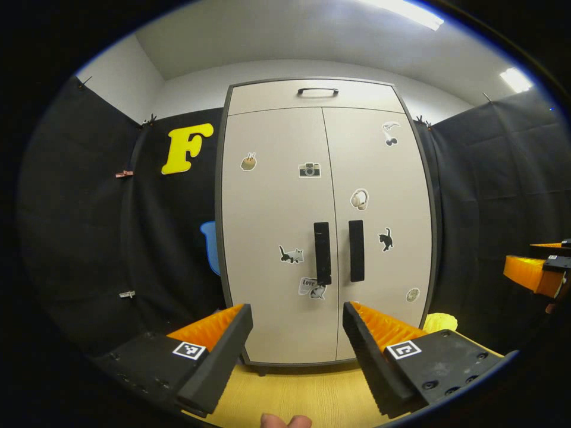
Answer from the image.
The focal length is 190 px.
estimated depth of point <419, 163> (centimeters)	38.6
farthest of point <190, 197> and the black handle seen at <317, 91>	point <190, 197>
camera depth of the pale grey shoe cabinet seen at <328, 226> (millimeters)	365
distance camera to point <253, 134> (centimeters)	43.1
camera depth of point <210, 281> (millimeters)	842
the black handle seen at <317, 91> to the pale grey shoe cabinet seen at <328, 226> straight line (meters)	0.430
